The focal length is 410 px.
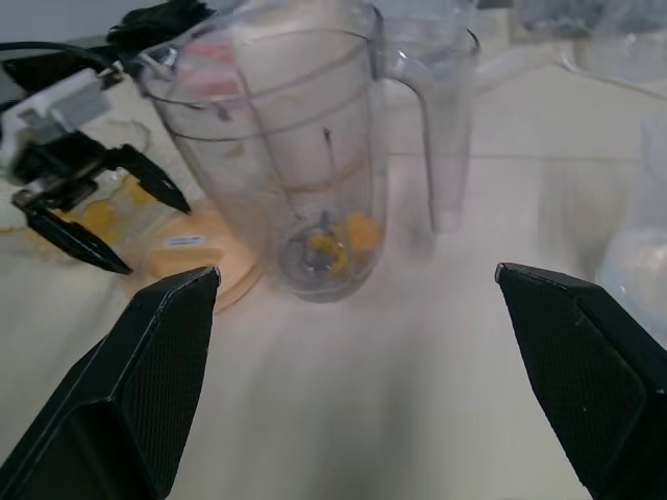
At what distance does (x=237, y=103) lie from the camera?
0.563 ft

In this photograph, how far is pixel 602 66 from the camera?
17.45 inches

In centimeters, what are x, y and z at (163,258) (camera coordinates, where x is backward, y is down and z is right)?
(-35.1, 0.7, -13.9)

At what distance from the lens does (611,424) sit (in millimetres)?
63

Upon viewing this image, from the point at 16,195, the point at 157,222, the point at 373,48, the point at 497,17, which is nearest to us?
the point at 373,48

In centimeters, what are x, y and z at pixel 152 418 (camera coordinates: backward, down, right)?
(-6.4, 2.6, -2.7)

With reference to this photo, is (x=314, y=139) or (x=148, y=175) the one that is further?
(x=148, y=175)

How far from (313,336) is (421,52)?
193 millimetres

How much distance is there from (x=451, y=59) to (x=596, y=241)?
0.653 ft

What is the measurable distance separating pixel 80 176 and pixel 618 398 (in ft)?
1.075

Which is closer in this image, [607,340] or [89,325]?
[607,340]

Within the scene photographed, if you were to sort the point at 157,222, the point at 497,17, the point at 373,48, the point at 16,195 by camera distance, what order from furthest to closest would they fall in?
the point at 497,17, the point at 157,222, the point at 16,195, the point at 373,48

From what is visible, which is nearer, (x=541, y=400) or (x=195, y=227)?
(x=541, y=400)

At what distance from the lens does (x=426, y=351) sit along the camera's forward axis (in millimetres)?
271

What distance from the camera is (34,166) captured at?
10.52 inches

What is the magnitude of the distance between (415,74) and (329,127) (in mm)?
50

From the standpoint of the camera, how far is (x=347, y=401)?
0.260 m

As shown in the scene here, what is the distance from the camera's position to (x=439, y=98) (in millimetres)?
202

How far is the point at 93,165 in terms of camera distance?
300 millimetres

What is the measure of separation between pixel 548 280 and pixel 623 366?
0.024 meters

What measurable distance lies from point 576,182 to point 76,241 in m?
0.397

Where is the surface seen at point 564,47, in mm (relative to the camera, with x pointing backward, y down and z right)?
(-489, -242, 282)

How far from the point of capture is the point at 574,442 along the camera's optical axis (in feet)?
0.237
